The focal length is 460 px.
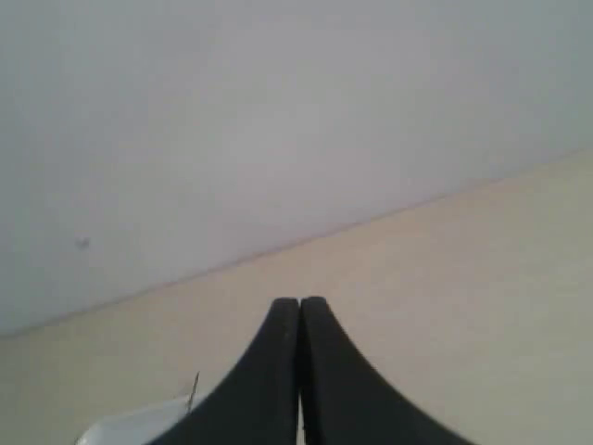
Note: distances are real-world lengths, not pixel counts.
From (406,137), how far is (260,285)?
27.1 cm

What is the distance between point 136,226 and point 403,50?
0.402 meters

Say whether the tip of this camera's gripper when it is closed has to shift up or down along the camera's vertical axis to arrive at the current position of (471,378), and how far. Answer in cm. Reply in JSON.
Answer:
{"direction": "down", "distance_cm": 11.7}

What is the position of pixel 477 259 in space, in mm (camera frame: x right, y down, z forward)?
(199, 59, 502)

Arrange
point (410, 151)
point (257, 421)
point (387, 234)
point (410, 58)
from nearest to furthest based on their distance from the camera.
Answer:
point (257, 421)
point (410, 58)
point (410, 151)
point (387, 234)

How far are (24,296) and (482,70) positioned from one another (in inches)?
27.75

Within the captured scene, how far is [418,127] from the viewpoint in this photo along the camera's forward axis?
53.2 cm

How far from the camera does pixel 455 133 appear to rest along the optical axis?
537mm

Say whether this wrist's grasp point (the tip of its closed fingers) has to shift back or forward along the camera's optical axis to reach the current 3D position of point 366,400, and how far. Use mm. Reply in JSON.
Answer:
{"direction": "back", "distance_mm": 48}

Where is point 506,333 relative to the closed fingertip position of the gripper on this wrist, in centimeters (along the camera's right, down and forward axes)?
(19.0, 8.3, 29.8)

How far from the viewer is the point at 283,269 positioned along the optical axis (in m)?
0.627

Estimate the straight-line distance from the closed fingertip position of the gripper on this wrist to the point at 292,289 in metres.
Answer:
0.473

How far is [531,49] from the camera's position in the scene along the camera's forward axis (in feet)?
1.580

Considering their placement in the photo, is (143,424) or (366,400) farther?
(143,424)

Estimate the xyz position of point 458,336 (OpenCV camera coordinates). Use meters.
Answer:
(0.155, 0.125, 0.437)

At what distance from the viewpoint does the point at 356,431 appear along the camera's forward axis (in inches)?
2.49

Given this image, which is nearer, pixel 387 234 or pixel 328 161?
pixel 328 161

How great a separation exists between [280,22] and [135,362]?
0.454 metres

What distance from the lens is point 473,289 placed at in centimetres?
47.2

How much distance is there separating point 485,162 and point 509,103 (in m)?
0.078

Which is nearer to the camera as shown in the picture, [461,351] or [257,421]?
[257,421]

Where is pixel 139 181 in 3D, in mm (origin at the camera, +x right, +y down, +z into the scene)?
(-194, -29, 572)

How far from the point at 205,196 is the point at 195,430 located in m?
0.535

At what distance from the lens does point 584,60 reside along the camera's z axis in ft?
1.609

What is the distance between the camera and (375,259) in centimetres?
56.8

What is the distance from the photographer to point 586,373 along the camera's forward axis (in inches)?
14.33

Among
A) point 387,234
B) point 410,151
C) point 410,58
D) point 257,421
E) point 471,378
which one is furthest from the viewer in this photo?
point 387,234
